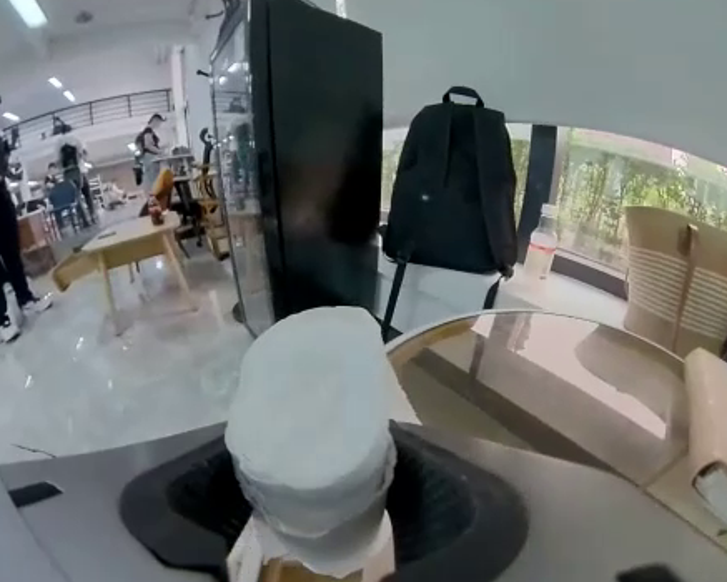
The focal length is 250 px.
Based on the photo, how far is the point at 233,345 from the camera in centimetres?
97.9

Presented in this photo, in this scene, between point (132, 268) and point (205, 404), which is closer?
point (205, 404)

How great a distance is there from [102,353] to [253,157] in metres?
1.184

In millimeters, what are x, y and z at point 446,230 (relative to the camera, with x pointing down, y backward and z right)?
(-164, -679, 229)

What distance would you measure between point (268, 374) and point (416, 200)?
0.694 metres

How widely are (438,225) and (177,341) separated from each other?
1175mm

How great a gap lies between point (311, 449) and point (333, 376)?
2.8 cm

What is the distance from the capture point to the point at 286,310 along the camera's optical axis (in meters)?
0.722

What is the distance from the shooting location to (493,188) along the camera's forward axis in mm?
635

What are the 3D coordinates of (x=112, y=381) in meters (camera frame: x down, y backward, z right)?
(0.370, -0.677, -0.995)

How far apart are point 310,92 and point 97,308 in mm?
1862

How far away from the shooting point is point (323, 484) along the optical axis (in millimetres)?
64

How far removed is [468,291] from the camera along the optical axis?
697mm

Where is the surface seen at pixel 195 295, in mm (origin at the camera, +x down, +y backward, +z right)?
(22, -1373, -1056)

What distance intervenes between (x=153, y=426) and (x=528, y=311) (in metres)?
1.017

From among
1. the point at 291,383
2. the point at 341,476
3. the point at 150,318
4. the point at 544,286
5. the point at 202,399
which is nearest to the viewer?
the point at 341,476

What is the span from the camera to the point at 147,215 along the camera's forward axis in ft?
5.295

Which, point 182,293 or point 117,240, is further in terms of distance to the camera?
point 182,293

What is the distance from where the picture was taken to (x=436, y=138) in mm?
676

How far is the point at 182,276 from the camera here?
1150 mm

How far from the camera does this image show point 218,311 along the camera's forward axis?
1.217m

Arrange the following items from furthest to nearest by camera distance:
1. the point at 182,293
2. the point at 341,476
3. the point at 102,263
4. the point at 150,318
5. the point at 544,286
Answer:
the point at 182,293 → the point at 150,318 → the point at 102,263 → the point at 544,286 → the point at 341,476

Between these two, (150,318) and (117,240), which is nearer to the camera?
(117,240)
